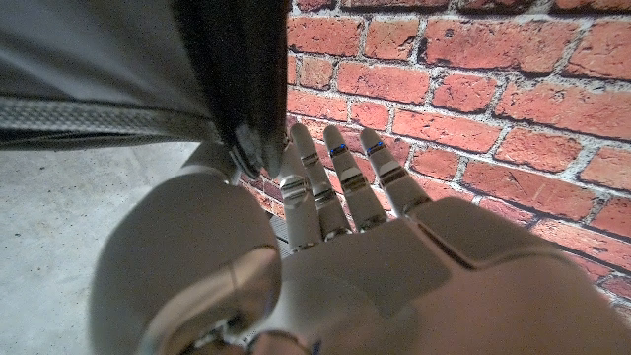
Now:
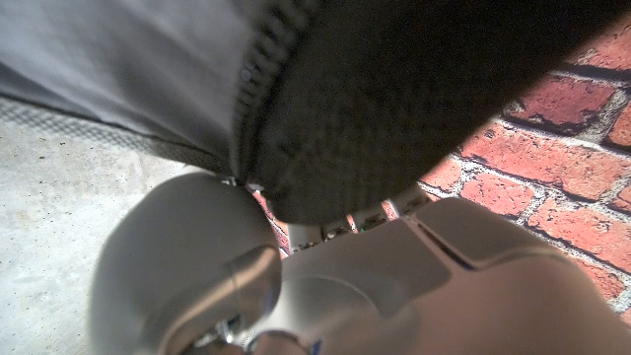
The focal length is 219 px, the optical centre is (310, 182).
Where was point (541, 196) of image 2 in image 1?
[503, 83]
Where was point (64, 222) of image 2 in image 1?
[83, 224]
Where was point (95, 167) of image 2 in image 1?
[93, 168]
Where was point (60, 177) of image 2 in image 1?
[65, 184]
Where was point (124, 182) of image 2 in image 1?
[126, 177]
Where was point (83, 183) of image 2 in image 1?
[88, 185]
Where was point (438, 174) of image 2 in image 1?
[409, 88]
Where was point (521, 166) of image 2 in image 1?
[481, 58]
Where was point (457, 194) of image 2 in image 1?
[430, 104]
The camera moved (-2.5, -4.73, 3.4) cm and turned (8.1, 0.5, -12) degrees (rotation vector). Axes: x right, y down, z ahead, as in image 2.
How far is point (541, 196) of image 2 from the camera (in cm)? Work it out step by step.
In image 1: (503, 83)
Lens distortion: small, but non-square pixels can throw off triangulation
Depth ~ 32.5 cm
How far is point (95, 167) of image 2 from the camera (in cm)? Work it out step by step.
In image 1: (93, 168)
Lens distortion: small
Without the rotation = (93, 168) rotated by (-8.1, -0.5, 12) degrees = (97, 154)
Shift in y = 154 - 167 = -13 px
Pixels from centre = 154 - 182 = -28 px
Depth = (focal length * move down - pixels from centre * move ahead) / shift = (219 * (-4.73) - (-28) * 3.4) / (-13) = (-1035.87 - (-95.2)) / (-13) = -940.67 / (-13) = 72.4 cm
